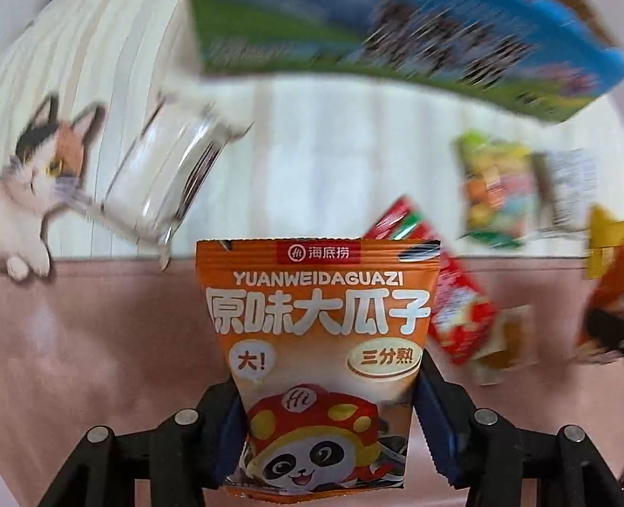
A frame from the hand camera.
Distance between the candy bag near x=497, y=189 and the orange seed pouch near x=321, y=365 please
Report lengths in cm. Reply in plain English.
The distance from the candy bag near x=497, y=189 to the orange seed pouch near x=321, y=365 is 18.3 cm.
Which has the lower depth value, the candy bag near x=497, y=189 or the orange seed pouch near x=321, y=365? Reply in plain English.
Of the two, the candy bag near x=497, y=189 and the orange seed pouch near x=321, y=365, the one nearest the camera is the orange seed pouch.
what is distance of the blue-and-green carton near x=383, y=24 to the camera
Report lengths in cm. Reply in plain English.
The z-distance from the camera to the blue-and-green carton near x=383, y=24 is 12.0 cm.
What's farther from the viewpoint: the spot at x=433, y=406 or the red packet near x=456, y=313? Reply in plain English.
As for the spot at x=433, y=406 and the red packet near x=456, y=313, the farther away is the red packet near x=456, y=313.
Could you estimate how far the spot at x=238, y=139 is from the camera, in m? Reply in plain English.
In camera coordinates, the spot at x=238, y=139 has a depth of 0.170 m.
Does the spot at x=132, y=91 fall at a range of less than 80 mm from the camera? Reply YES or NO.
NO
